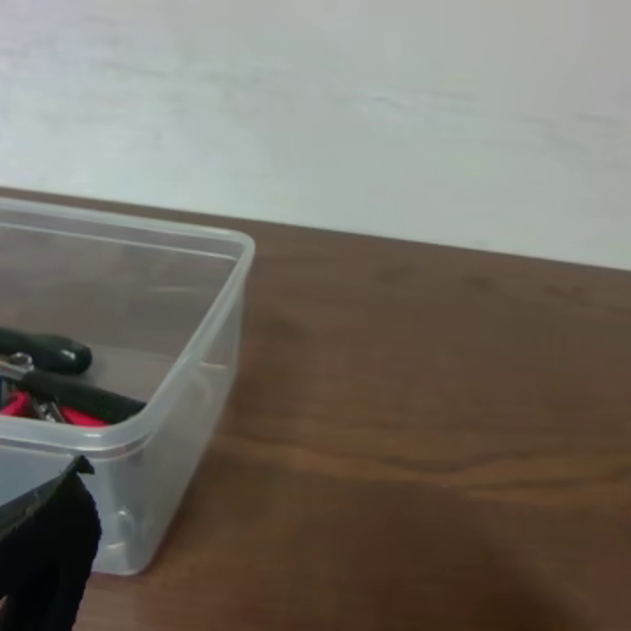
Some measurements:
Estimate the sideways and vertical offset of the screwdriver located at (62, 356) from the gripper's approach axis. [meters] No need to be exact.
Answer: left 0.20m, down 0.11m
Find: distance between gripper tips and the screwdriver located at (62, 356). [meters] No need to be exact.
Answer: approx. 0.34m
